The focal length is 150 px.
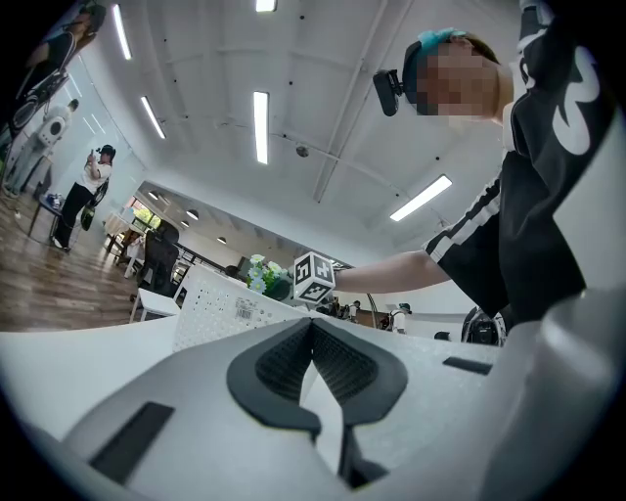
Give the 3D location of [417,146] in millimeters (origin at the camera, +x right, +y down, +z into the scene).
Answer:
(1587, -1536, 1678)

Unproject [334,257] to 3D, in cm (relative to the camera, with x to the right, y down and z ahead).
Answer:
(51.0, 22.4, 334.8)

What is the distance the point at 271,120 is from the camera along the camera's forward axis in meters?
2.224

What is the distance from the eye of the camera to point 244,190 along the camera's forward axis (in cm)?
334.2

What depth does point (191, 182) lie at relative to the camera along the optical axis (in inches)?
122.78

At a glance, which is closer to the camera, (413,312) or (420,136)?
(420,136)

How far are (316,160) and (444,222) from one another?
2.733 m

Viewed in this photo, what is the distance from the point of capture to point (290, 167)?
3127 mm

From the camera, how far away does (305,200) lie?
11.787ft

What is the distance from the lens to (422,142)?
159.1 centimetres

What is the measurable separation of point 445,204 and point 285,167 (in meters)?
3.476

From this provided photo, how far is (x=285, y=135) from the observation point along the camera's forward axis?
245.6cm

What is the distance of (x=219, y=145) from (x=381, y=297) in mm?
6046

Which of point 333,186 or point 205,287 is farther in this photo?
point 333,186

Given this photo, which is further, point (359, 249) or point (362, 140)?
point (359, 249)

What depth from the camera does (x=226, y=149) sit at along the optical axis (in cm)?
308.3

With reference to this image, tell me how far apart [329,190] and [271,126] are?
1.787m

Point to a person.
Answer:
(92, 186)
